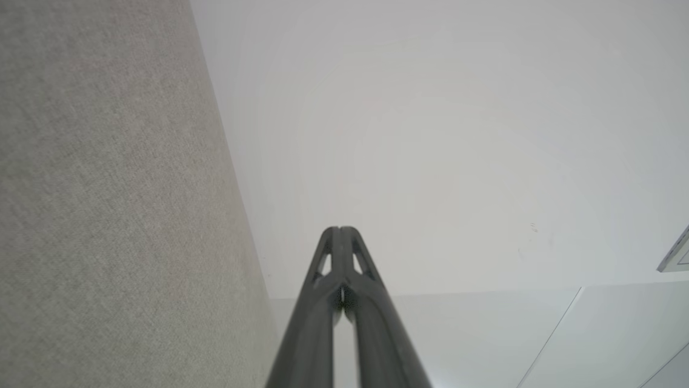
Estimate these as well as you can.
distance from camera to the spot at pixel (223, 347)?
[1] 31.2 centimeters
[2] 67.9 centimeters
[1]
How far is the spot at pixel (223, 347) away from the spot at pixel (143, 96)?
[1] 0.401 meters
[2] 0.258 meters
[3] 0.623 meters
[2]
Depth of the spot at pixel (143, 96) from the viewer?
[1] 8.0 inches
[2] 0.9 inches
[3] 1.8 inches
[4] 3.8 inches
[1]
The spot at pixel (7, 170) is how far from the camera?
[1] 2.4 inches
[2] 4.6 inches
[2]
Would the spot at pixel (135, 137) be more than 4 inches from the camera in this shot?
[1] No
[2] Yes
[2]
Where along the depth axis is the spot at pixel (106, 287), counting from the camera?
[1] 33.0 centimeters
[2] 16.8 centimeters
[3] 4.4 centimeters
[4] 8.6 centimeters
[2]
